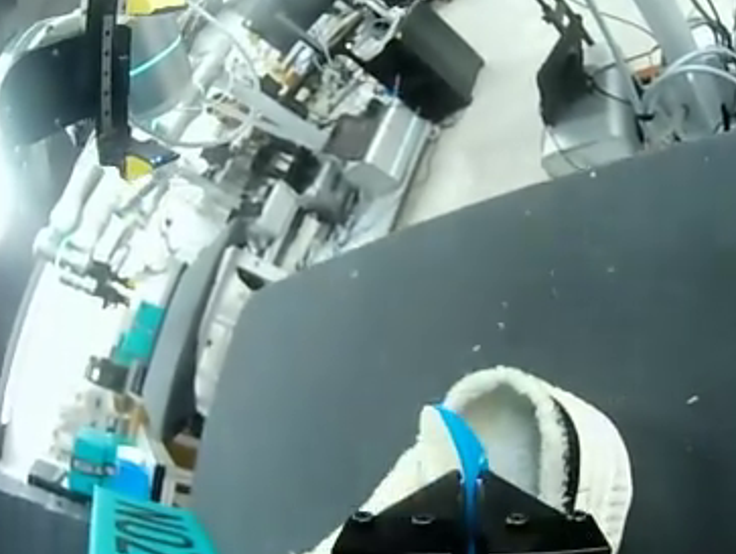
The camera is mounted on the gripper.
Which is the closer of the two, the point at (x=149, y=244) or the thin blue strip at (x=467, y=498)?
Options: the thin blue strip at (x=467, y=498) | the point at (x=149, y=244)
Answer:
the thin blue strip at (x=467, y=498)
